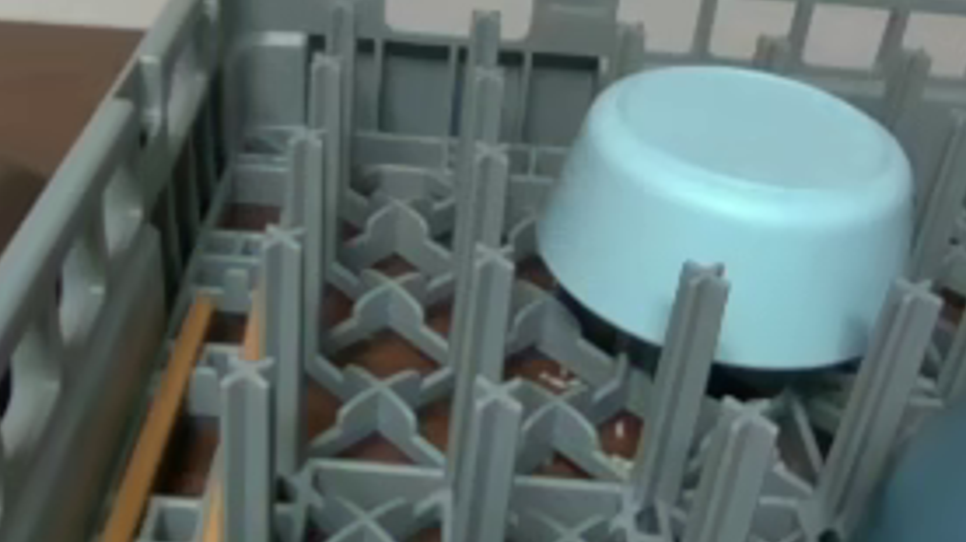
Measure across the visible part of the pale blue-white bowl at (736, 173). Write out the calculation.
Real size ≈ 10.0 cm
Edges: (568, 160), (900, 271)
Apparent size = √((900 − 568)² + (271 − 160)²) = 350 px
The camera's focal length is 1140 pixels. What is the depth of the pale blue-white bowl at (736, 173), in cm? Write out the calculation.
Distance = focal length × real size / apparent size = 1140 × 10.0 / 350 = 32.6 cm
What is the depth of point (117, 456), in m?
0.308
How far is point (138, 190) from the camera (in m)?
0.336
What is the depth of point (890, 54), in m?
0.460
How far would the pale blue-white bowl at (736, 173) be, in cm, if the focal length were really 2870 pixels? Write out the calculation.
Distance = focal length × real size / apparent size = 2870 × 10.0 / 350 = 82.0 cm
